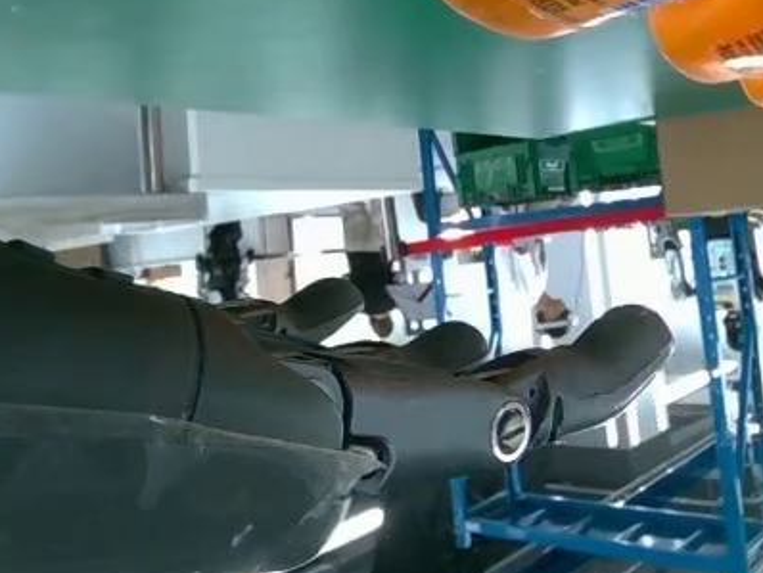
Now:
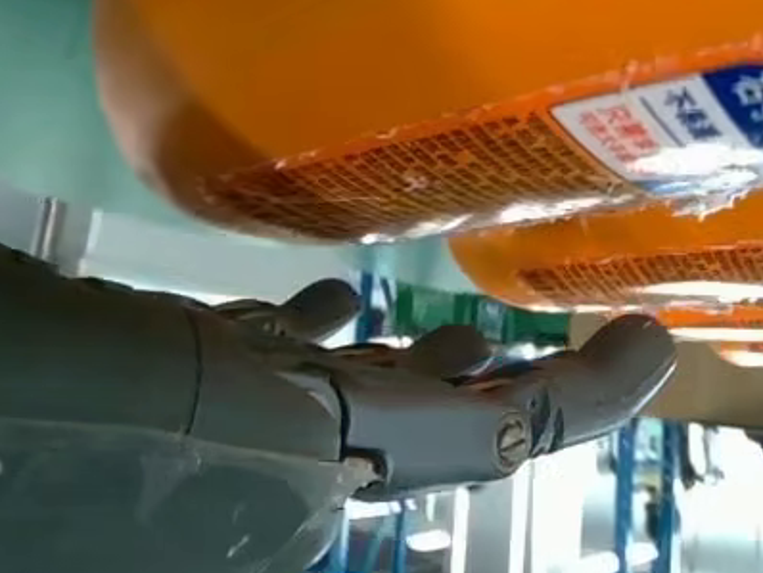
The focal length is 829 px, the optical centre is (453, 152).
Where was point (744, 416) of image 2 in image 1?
out of view
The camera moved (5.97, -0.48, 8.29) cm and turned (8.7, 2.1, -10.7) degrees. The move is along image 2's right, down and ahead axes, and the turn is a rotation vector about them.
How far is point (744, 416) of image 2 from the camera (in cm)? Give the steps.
Match in image 1: out of view, so can't triangulate
Estimated depth ≈ 79.3 cm
